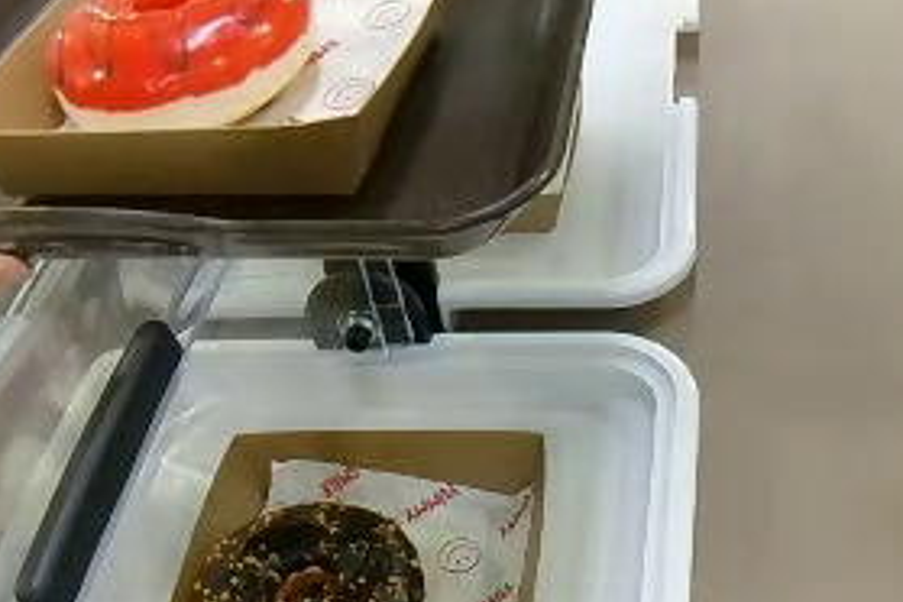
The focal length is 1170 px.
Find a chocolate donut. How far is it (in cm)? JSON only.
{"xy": [305, 597], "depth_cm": 44.9}
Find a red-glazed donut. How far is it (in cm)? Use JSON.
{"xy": [189, 40], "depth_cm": 34.1}
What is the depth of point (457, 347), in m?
0.55
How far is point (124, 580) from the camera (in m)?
0.50
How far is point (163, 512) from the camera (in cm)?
52.1
